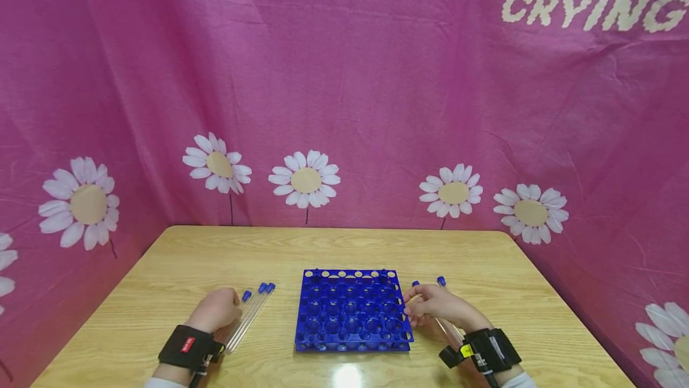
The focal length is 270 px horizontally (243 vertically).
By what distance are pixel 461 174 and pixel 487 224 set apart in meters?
0.222

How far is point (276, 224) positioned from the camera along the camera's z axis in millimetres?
782

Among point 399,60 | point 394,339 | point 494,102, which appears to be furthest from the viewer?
point 494,102

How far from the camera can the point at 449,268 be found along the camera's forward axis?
672mm

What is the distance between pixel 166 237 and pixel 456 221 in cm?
81.6

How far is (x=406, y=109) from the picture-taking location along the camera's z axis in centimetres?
61.4

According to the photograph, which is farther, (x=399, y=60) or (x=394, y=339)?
(x=399, y=60)

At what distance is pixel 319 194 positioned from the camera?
74.3 cm

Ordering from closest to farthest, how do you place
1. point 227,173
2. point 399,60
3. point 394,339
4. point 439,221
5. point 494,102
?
1. point 394,339
2. point 399,60
3. point 494,102
4. point 227,173
5. point 439,221

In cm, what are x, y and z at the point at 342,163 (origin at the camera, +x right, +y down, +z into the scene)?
(0.5, -8.8, 69.3)

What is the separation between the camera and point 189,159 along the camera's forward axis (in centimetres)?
67.4

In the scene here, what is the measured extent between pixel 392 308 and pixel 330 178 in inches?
14.48

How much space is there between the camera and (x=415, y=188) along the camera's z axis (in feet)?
2.409

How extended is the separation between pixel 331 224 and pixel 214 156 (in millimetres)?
374

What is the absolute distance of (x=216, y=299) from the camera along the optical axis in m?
0.462

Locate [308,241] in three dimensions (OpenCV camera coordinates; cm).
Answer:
(-8.7, 14.3, 73.8)

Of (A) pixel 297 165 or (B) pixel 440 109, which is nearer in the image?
(B) pixel 440 109

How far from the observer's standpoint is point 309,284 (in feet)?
1.881

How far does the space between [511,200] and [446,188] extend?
0.185m

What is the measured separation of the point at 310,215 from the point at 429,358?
1.517 feet

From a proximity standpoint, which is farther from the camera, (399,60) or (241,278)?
(241,278)

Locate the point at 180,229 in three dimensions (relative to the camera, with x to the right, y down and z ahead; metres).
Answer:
(-0.445, 0.108, 0.751)

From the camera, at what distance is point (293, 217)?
77.4 cm
